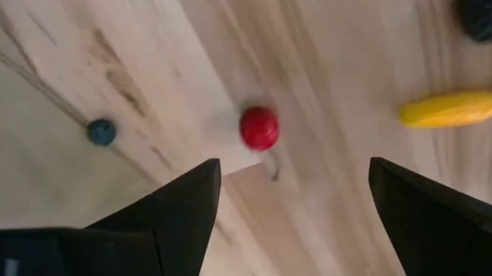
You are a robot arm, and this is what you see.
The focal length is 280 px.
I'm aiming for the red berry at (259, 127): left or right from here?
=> left
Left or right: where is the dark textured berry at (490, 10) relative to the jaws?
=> right
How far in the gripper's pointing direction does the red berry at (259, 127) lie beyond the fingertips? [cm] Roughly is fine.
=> 4 cm
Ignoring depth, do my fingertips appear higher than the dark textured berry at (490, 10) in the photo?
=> no
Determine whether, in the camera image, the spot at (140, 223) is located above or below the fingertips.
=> below
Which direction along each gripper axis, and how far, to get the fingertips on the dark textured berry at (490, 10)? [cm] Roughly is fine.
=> 9 cm right, 6 cm up, 4 cm forward
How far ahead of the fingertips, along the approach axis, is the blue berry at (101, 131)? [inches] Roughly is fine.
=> 2 in
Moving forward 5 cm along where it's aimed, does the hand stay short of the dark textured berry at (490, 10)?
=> no
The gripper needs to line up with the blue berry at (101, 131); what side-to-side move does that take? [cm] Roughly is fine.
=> 11 cm left
